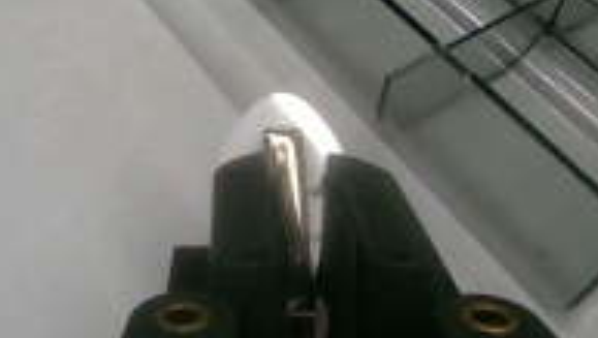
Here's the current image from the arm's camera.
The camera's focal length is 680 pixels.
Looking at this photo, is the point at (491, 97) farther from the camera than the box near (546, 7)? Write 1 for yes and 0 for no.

0

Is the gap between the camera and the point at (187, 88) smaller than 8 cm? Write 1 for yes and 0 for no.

0

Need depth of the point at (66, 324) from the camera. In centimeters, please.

Its depth is about 14 cm.

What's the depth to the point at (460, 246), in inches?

Looks like 6 in.

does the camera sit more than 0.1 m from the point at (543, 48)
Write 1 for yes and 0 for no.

1

